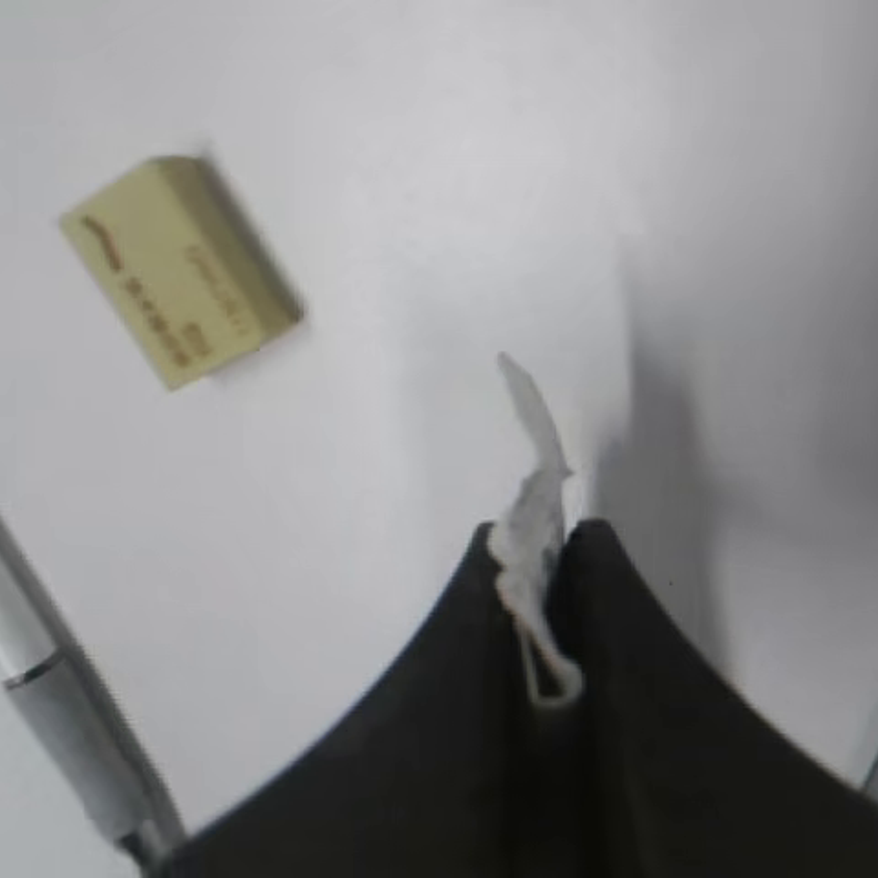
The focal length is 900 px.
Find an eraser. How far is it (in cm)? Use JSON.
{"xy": [172, 260], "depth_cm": 13.9}
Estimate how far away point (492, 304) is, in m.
0.145
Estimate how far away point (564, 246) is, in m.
0.141
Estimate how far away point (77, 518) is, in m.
0.169
